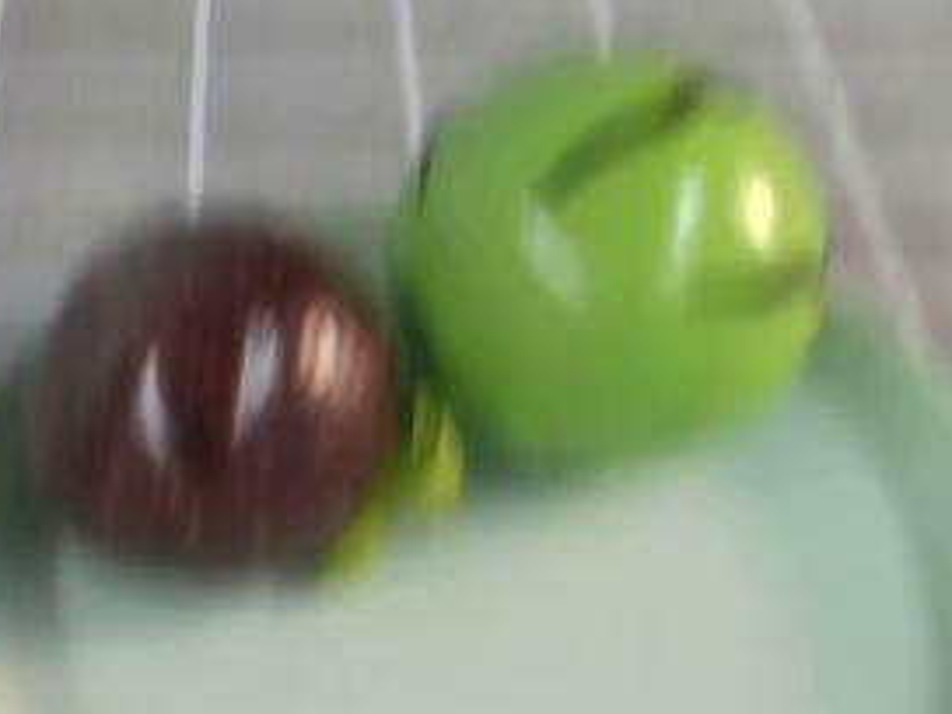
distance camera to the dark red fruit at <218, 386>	337 mm
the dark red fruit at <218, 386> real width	59 mm
